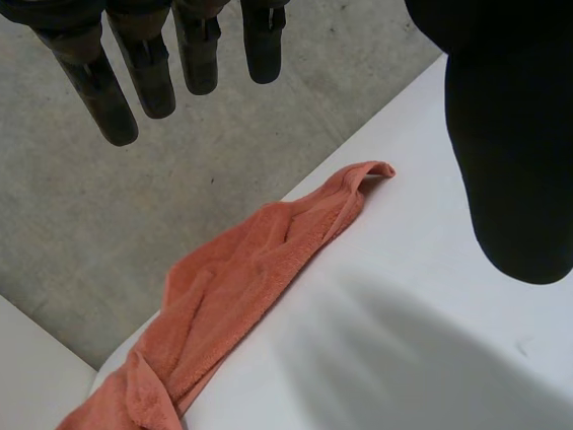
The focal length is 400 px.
In this picture, how far from the camera is the spot at pixel (199, 395)?
Answer: Around 33.3 cm.
In this picture, how far from the camera is the spot at pixel (122, 232)?
Answer: Around 62.9 cm.
In this picture, how far from the camera is the spot at pixel (115, 180)?
Answer: Around 61.3 cm.
